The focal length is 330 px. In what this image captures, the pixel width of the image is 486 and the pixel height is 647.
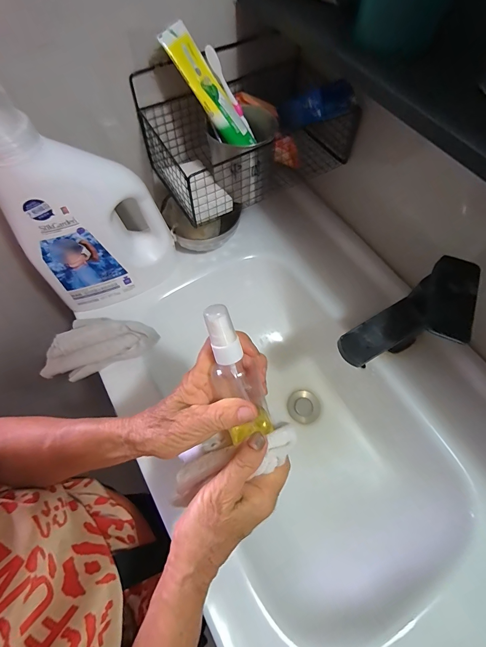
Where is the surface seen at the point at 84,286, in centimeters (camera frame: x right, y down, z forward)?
(-22.5, -5.3, 46.3)

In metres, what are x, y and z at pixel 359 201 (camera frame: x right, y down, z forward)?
(0.215, -0.226, 0.604)

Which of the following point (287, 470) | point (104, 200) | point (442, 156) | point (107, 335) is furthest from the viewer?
point (442, 156)

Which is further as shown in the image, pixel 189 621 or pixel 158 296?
pixel 158 296

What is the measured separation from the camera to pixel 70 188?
35.3 centimetres

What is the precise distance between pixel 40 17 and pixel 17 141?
0.889ft

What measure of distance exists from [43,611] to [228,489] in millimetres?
155

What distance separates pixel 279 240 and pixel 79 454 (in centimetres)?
43.2

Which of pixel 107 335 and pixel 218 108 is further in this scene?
pixel 107 335

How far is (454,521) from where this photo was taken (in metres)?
0.397

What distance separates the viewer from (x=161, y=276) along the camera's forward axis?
52.8cm

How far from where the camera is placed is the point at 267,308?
593 millimetres

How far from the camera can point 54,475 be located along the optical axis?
0.961 feet

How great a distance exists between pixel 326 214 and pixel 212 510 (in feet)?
1.657

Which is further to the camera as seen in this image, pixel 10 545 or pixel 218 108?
pixel 218 108

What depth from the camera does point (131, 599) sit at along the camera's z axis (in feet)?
1.060

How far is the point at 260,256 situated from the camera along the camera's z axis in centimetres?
57.2

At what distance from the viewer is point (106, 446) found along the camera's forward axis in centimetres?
28.3

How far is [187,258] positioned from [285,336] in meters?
0.225

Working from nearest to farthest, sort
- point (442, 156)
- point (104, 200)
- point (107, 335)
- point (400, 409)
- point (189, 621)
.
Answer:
point (189, 621), point (104, 200), point (107, 335), point (400, 409), point (442, 156)

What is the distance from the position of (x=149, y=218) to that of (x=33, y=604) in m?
0.405

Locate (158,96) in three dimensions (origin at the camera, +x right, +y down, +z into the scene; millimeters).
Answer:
(-114, -306, 438)

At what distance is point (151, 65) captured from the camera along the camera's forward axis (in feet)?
1.329
